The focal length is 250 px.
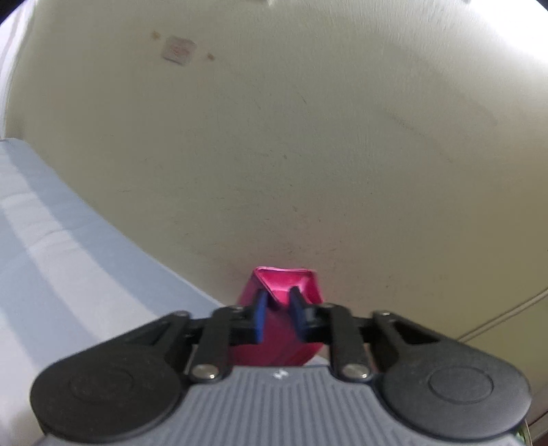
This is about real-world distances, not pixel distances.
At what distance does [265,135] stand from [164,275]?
18.6cm

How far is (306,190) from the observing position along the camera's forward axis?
20.1 cm

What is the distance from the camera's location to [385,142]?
172 millimetres

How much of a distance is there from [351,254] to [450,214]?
3.62 inches

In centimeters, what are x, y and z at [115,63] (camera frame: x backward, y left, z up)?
(-19.1, 18.1, 19.4)

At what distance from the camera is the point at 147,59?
18.5 centimetres

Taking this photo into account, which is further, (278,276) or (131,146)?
(131,146)

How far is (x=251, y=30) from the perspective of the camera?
0.522ft

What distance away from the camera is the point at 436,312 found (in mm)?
210

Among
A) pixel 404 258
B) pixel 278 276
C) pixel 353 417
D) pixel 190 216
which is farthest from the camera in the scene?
pixel 190 216

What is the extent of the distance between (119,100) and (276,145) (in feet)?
0.611

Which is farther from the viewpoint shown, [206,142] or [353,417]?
[206,142]

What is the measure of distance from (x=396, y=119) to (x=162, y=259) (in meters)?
0.265

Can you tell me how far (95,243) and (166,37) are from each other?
23.7 centimetres

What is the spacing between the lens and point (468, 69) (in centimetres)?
12.7

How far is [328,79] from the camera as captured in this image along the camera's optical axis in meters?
0.164

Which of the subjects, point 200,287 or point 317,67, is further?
point 200,287

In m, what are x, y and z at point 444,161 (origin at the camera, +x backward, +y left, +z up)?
(-0.163, -0.129, 0.060)

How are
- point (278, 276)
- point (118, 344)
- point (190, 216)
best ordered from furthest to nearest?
point (190, 216) > point (278, 276) > point (118, 344)

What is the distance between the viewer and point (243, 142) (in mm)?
198

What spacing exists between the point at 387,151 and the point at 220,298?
21.3 centimetres

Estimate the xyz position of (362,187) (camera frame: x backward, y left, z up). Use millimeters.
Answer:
(-189, -64, 40)

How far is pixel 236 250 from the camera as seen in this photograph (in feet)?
0.774
